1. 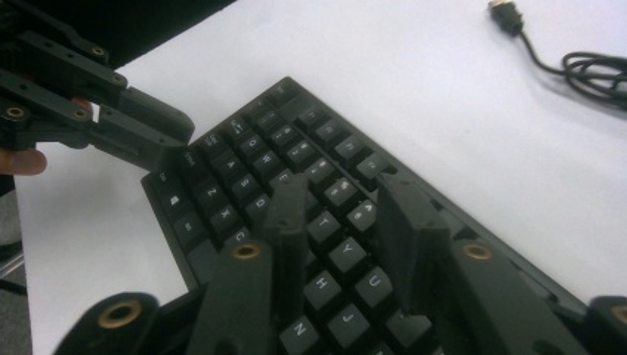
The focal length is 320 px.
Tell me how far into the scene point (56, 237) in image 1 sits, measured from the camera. roughly 224 mm
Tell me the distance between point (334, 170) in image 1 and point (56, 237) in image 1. roughly 203 mm
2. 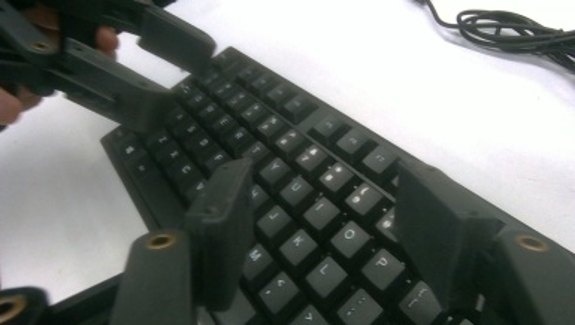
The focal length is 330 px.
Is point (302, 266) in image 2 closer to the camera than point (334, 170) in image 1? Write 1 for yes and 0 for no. 1
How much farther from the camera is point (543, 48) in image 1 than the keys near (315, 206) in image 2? 65 mm
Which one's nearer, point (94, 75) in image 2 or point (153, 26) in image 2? point (94, 75) in image 2
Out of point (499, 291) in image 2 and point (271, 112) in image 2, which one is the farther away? point (271, 112) in image 2
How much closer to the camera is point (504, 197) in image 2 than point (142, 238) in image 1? 48 mm
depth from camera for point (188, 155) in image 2 roughly 212 mm
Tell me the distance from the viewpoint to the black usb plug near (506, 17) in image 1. roughly 237 mm
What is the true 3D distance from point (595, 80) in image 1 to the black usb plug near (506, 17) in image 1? roughly 81 mm
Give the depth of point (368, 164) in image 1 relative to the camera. roughly 171 mm
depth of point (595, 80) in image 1 roughly 190 mm
